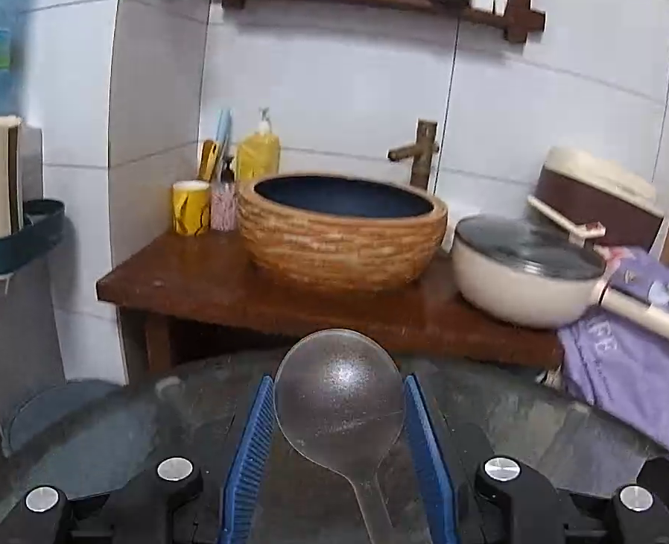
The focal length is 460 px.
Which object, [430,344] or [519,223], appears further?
[519,223]

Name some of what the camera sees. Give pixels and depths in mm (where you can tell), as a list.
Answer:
- woven-look basin (343, 229): 666 mm
- dark round glass table (164, 412)
- wooden counter (208, 278): 776 mm
- lidded cream pan (527, 271): 648 mm
- clear plastic spoon (340, 402)

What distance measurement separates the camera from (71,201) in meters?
0.73

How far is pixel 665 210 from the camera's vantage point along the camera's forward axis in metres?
1.00

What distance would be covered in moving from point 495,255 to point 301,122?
1.909 ft

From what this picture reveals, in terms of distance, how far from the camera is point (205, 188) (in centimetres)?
95.4

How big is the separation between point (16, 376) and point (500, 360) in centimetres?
87.0

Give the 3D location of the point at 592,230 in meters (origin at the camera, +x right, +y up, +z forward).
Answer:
(0.453, 0.071, 0.710)

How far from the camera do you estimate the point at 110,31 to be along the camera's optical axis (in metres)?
0.61

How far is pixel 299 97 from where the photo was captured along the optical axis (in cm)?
101.1

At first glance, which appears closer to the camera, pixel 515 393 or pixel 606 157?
pixel 515 393

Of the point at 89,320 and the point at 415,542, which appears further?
the point at 89,320

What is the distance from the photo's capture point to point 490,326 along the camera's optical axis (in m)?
0.71

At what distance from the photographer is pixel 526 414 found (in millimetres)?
509

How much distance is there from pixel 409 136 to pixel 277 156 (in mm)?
310

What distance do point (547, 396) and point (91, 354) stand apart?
847mm

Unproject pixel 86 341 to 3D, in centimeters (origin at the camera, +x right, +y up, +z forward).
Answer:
(-51.4, -14.5, 84.0)

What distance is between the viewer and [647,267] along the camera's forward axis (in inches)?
28.21
